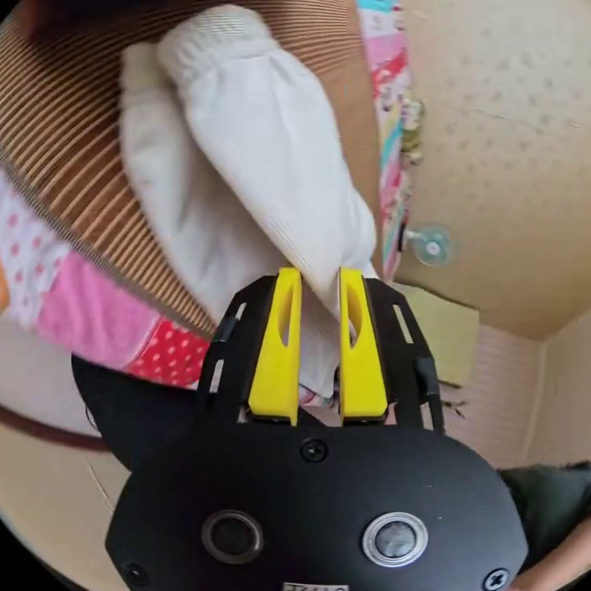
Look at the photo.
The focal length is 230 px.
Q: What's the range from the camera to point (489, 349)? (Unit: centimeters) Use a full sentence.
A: Point (489, 349) sits 199 centimeters from the camera.
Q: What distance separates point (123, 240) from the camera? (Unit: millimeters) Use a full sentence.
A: From where the picture was taken, point (123, 240) is about 153 millimeters away.
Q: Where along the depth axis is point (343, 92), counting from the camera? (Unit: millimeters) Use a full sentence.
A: Relative to the camera, point (343, 92) sits at a depth of 342 millimeters.
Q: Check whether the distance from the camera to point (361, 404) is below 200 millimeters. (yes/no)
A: Yes.
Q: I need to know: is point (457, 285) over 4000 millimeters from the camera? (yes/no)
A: No.
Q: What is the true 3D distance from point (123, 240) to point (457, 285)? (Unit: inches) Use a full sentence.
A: Going straight from point (123, 240) to point (457, 285) covers 97 inches.
